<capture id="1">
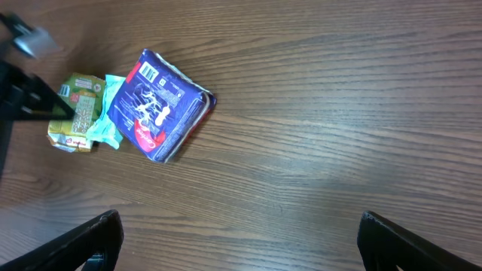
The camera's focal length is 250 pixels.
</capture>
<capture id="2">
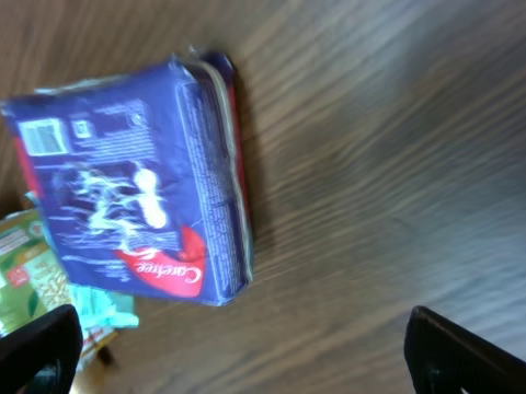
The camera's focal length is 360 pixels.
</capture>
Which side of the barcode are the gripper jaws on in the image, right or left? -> right
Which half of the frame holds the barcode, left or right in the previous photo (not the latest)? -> left
